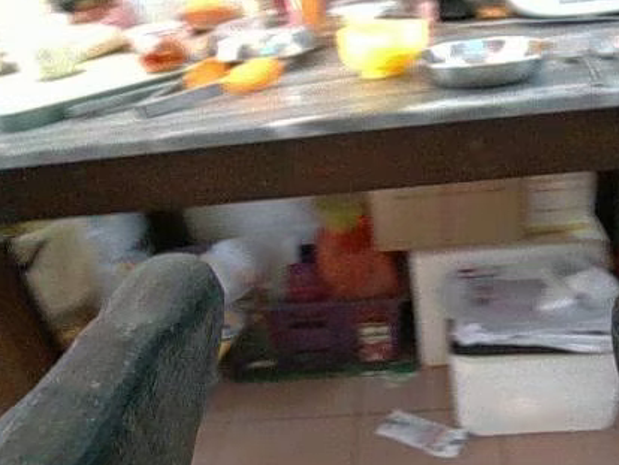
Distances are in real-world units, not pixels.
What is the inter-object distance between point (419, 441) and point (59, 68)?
2.931ft

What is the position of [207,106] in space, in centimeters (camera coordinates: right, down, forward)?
(-12.2, -15.2, 76.2)

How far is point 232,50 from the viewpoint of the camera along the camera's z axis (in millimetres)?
884

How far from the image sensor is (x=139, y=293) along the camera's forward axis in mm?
86

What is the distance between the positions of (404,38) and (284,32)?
0.724 feet

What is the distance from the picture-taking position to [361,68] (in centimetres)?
77.3

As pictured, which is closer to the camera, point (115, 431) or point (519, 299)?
point (115, 431)

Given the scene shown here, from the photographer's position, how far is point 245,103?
748 millimetres

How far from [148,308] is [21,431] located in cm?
2.3

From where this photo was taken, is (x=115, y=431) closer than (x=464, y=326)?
Yes

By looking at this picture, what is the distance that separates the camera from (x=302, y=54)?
0.979 m

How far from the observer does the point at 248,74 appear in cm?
78.7

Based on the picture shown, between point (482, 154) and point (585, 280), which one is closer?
point (482, 154)

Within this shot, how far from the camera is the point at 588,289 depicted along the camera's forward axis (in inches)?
39.82

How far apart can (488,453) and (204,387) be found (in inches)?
44.29

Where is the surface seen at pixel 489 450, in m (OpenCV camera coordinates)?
(0.338, 0.411, 1.096)

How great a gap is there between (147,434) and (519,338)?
39.04 inches

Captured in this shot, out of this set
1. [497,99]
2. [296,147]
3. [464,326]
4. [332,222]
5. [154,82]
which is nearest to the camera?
[497,99]

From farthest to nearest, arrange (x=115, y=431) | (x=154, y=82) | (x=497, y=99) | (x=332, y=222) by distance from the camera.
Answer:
(x=332, y=222), (x=154, y=82), (x=497, y=99), (x=115, y=431)

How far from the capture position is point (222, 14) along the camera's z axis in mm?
1021

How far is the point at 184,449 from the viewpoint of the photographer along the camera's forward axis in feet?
0.281

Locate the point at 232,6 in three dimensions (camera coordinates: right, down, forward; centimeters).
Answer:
(-12.5, -37.3, 104.1)
